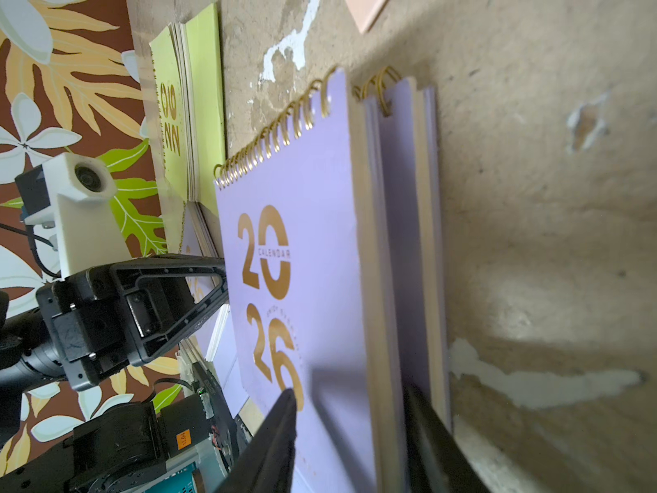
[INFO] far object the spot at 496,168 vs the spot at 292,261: the spot at 292,261
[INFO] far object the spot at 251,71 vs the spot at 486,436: the spot at 251,71
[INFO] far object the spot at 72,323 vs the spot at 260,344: the spot at 72,323
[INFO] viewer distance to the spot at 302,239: 92 millimetres
